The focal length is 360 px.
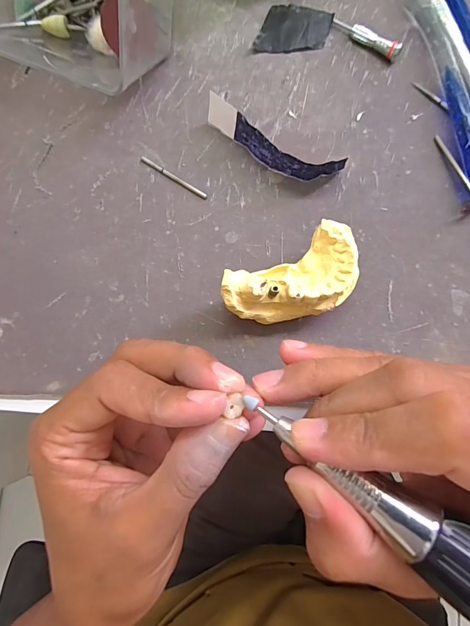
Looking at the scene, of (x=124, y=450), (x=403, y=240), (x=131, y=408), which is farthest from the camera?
(x=403, y=240)

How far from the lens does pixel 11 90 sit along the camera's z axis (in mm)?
214

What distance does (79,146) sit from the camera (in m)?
0.207

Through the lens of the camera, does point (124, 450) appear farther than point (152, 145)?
No

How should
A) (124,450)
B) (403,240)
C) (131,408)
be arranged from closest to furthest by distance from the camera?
(131,408)
(124,450)
(403,240)

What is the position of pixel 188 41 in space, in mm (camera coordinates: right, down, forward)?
(-27, -160, 210)

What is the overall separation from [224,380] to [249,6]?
0.223 metres

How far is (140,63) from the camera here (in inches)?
7.05

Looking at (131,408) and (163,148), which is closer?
(131,408)

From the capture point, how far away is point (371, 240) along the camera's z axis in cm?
19.2

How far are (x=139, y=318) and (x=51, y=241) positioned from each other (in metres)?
0.068

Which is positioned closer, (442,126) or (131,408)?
(131,408)

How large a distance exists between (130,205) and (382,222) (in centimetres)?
13.9

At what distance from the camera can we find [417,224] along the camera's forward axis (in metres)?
0.191

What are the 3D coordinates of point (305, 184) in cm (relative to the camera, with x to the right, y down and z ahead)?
(3.9, -7.1, 19.7)

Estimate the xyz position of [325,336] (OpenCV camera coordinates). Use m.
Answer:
(0.047, 0.012, 0.188)

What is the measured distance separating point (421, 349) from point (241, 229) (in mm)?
114

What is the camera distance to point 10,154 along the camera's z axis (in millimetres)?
208

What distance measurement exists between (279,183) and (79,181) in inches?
4.50

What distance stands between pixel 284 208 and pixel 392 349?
95mm

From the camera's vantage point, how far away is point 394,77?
0.201 meters

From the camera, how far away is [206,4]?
0.213 m

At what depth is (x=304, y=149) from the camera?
199 millimetres
